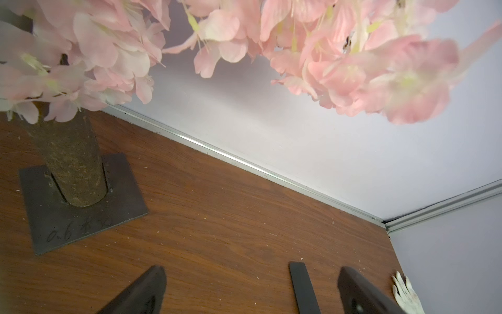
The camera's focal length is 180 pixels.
(1) Give the distance from the end effector fingertips to the tree trunk seen at x=65, y=142.
Solution: It's 0.227 metres.
(2) gripper to the dark square metal plate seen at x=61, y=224: go left or go right?
Solution: I'd say left.
(3) fingertips to the dark square metal plate, forward component along the approach axis only?
Solution: Close to 0.139 metres.
